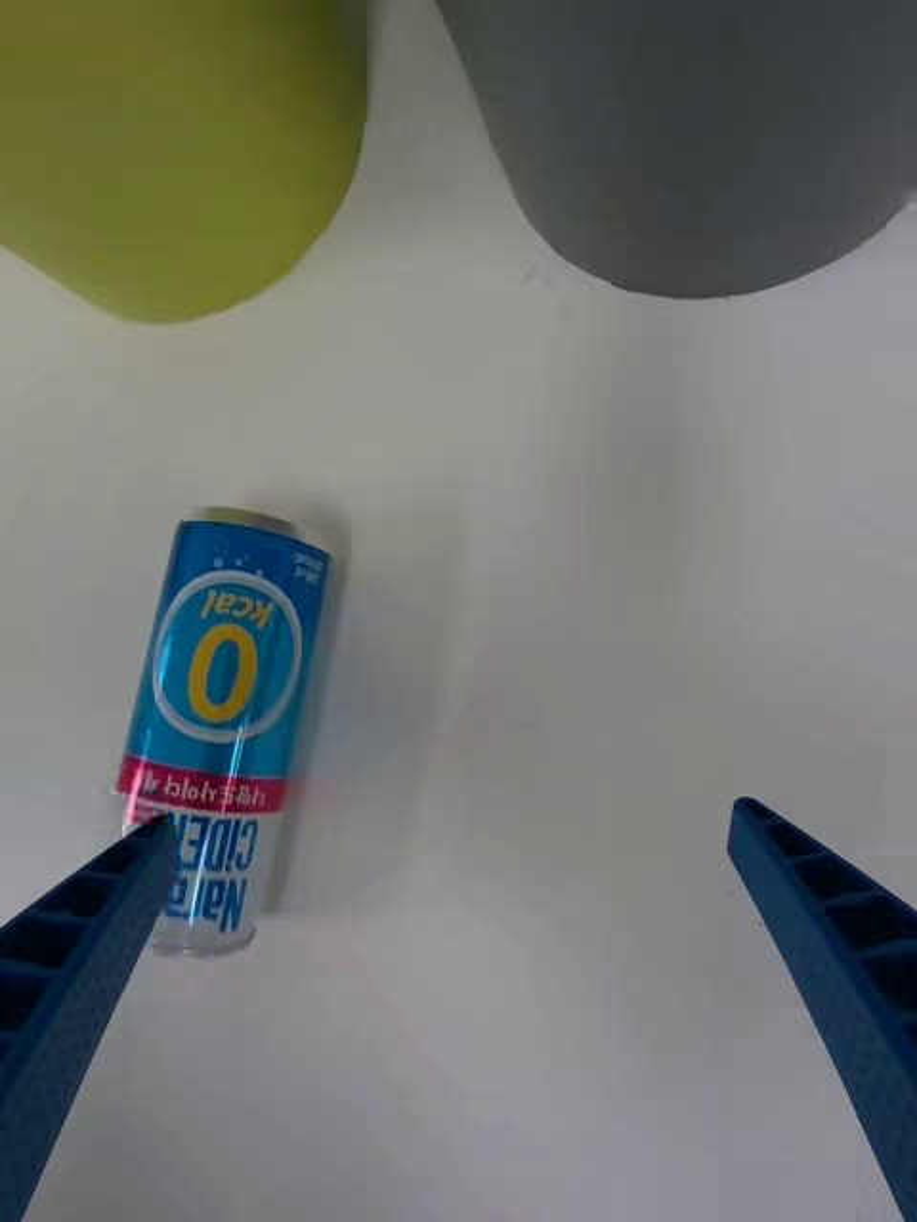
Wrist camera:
Can I get the width of the can at <216, 720> in centimetres? Tell me briefly.
My estimate is 5.1 cm.
Estimate the actual length of the can at <216, 720>. [centimetres] Tell me briefly.
13.1 cm or so.
